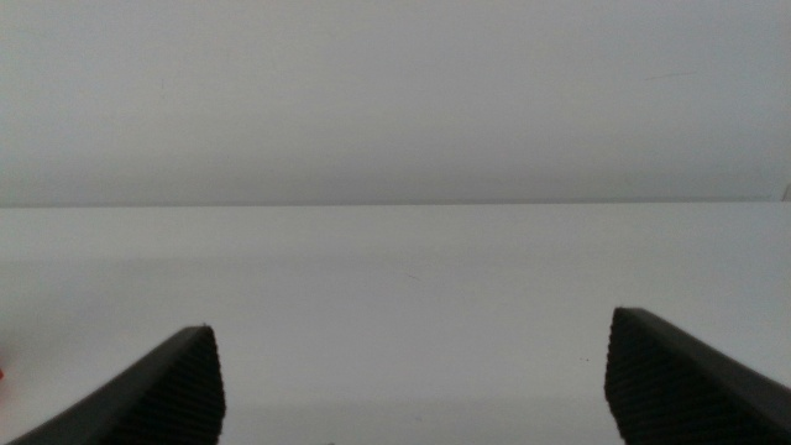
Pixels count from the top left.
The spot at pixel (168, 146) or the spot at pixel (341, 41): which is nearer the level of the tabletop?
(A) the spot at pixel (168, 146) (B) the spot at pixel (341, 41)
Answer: A
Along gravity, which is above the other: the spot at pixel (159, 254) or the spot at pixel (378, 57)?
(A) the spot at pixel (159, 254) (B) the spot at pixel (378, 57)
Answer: B
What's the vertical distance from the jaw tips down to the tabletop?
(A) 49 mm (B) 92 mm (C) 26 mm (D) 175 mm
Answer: D
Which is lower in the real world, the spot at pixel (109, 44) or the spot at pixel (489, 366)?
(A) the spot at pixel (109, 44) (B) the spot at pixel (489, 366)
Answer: B
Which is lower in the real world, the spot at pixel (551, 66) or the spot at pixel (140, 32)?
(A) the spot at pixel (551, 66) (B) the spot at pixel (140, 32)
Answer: A
